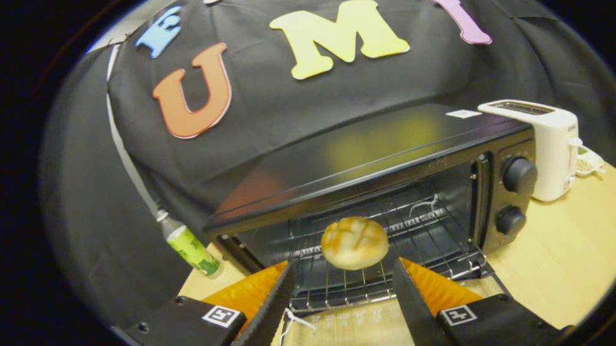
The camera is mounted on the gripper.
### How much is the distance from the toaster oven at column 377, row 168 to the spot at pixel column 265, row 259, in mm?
160

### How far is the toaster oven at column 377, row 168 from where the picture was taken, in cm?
13.8

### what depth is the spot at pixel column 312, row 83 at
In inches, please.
19.5

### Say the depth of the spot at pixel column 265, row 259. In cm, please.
20.5

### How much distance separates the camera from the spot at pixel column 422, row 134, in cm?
17.5

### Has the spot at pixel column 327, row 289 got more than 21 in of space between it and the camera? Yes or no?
no

